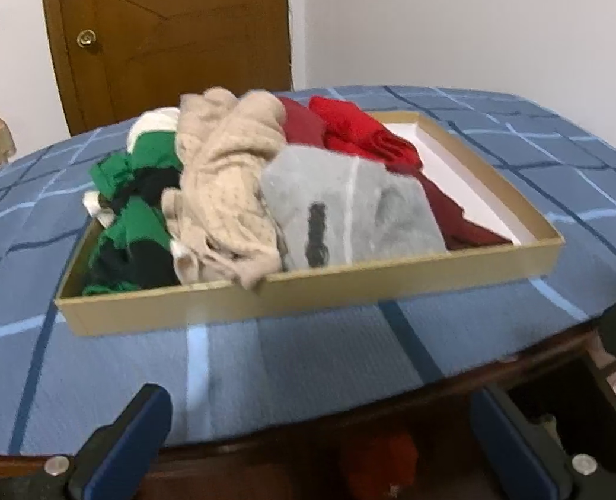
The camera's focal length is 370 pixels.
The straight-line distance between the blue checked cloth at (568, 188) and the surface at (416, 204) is 24.5 centimeters.
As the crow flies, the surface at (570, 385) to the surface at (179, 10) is 142.8 centimeters.
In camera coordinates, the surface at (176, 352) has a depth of 16.6 centimeters.
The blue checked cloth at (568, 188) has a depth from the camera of 29.8 centimeters.
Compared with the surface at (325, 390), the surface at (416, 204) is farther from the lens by 3.1 centimeters.
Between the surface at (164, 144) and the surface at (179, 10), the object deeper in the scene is the surface at (179, 10).
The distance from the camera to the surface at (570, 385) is 23.7 centimeters.
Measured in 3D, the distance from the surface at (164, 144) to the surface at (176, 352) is 13.5 centimeters.
